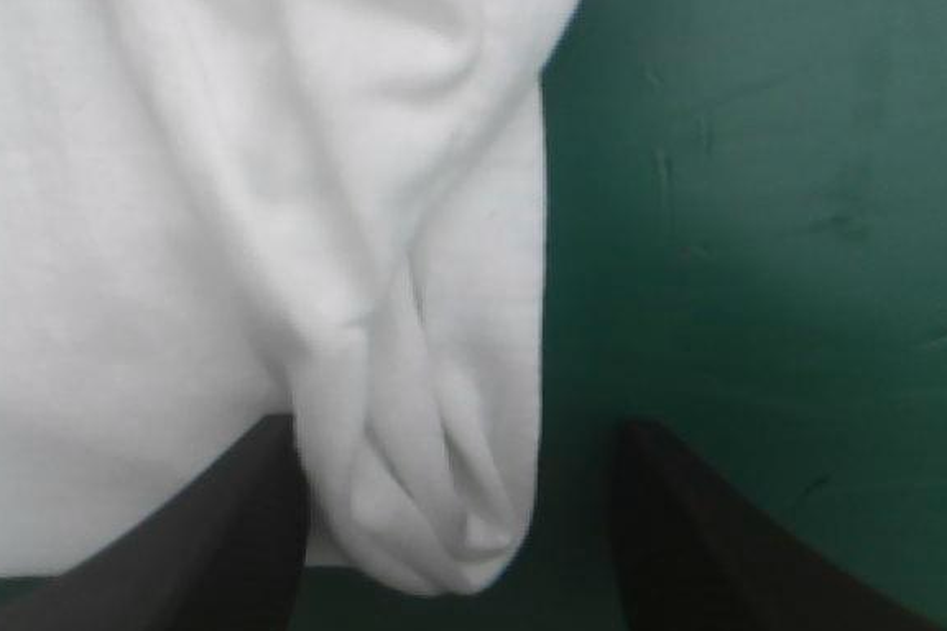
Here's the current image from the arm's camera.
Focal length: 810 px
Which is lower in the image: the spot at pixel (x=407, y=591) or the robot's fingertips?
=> The spot at pixel (x=407, y=591).
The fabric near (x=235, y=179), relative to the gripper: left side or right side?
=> Left.
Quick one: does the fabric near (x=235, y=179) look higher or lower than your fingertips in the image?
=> Higher.
